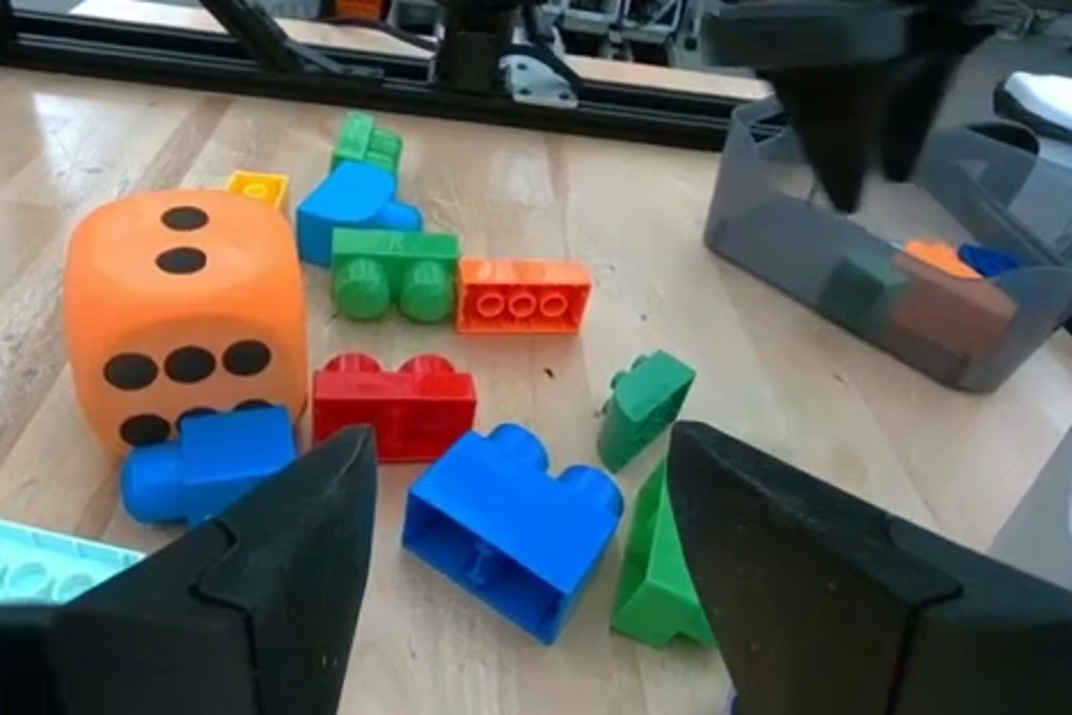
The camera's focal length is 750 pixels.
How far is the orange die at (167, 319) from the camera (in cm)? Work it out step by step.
Physical size ≈ 7.8 cm
Opposite edges: (66, 330), (303, 306)
Apparent size = √((303 − 66)² + (330 − 306)²) = 238 px
Depth = focal length × physical size ÷ apparent size = 750 × 7.8 ÷ 238 = 24.6 cm
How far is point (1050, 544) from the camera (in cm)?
24.1
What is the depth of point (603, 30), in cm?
199.7
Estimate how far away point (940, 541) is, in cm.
6.8
